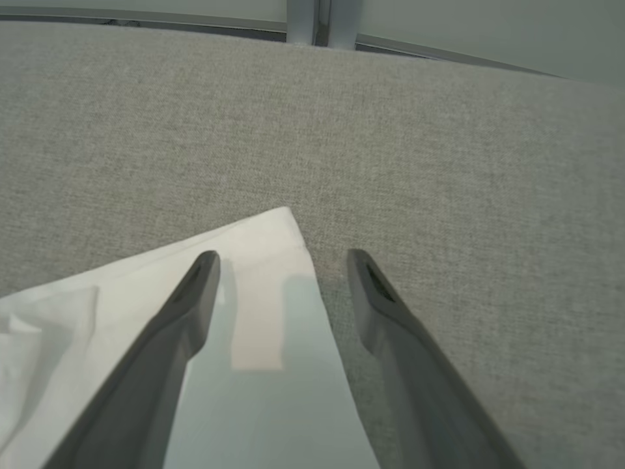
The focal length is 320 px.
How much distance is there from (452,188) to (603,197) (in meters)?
0.064

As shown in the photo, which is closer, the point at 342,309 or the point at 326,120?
the point at 342,309

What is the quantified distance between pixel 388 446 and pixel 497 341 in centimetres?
5.4

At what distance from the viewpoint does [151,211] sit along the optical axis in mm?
125

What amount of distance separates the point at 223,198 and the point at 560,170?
145mm

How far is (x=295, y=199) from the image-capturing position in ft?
0.437

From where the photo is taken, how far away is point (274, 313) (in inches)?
4.72

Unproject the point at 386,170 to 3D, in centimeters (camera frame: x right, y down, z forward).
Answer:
(3.1, -2.7, 14.1)

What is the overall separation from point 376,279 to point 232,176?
76mm

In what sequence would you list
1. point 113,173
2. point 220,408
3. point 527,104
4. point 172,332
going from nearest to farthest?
point 172,332, point 220,408, point 113,173, point 527,104

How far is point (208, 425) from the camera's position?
107 millimetres

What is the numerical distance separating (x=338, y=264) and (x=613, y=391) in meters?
0.108

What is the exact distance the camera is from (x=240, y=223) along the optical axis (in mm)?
128

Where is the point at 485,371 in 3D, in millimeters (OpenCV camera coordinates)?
(61, 49, 121)

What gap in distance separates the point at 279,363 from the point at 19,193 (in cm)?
13.3

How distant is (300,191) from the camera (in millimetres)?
134

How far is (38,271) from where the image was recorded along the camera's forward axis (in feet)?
0.372

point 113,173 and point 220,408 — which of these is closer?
point 220,408

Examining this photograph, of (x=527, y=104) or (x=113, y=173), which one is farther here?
(x=527, y=104)

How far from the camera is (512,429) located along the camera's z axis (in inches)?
4.58

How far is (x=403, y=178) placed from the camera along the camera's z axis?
5.54 inches

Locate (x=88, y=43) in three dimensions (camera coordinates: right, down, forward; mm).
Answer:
(-119, -102, 153)

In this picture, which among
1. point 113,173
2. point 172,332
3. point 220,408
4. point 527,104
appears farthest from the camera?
point 527,104
